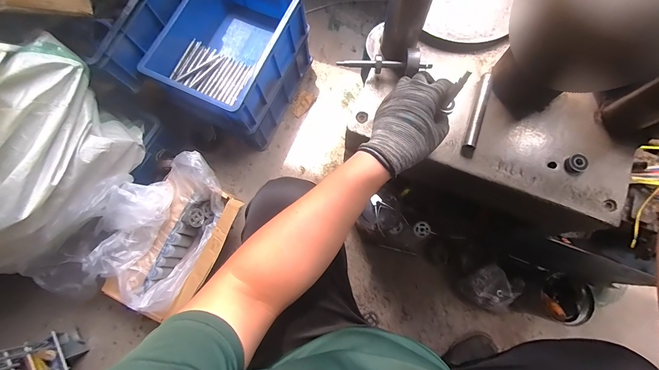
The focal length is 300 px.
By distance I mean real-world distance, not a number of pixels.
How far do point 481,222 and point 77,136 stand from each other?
1017mm

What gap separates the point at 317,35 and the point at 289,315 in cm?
95.3

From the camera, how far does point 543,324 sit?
0.823m

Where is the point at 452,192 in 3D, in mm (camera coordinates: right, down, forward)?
(354, 22, 865)

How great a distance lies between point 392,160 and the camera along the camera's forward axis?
388mm

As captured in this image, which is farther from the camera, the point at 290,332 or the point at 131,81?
the point at 131,81

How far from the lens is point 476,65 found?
21.40 inches

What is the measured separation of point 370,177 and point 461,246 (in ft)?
1.952

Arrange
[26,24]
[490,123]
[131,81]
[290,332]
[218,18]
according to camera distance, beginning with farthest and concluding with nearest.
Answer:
[218,18], [131,81], [26,24], [490,123], [290,332]

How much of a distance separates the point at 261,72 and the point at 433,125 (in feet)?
1.709

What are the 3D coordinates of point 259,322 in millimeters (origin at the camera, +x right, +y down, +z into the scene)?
(-85, 168, 367)

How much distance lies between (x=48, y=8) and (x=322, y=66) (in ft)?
2.311

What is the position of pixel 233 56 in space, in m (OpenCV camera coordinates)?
(-0.289, -0.386, 0.903)

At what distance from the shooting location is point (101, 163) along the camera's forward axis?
2.363ft

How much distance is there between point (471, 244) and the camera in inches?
33.51

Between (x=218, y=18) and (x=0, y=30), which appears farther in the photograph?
(x=218, y=18)

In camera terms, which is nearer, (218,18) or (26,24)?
(26,24)

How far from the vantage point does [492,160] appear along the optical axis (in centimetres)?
50.0

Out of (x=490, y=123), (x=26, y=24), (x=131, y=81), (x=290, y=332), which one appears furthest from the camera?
(x=131, y=81)

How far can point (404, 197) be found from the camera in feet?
2.958

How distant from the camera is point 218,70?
87.1 centimetres

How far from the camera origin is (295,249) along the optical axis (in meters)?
0.385

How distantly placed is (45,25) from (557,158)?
3.432 feet
